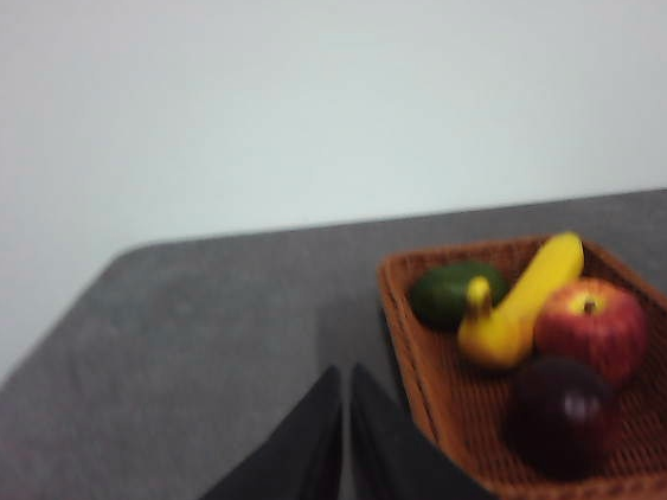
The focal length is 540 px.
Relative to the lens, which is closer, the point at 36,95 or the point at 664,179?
the point at 36,95

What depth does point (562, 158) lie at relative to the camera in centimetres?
74.9

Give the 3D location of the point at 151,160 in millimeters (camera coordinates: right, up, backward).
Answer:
(-239, 117, -714)

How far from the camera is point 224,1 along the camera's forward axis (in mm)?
644

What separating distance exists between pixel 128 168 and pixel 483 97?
0.477 meters

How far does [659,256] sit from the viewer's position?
571 millimetres

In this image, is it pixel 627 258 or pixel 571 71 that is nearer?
pixel 627 258

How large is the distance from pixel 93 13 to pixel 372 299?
18.42 inches

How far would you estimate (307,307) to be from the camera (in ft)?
1.792

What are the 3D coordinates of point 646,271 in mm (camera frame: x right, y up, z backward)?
(318, -22, -542)

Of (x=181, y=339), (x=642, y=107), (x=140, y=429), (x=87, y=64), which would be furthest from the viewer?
(x=642, y=107)

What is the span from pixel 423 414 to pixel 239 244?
480 mm

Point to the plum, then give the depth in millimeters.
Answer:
(563, 415), 282 millimeters

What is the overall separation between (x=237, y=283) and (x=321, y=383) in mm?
513

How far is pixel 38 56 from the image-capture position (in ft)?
2.151

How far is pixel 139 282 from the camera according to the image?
64.3cm

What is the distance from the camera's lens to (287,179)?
736 millimetres

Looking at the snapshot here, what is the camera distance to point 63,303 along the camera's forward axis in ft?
2.575

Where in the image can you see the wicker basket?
[433, 382]
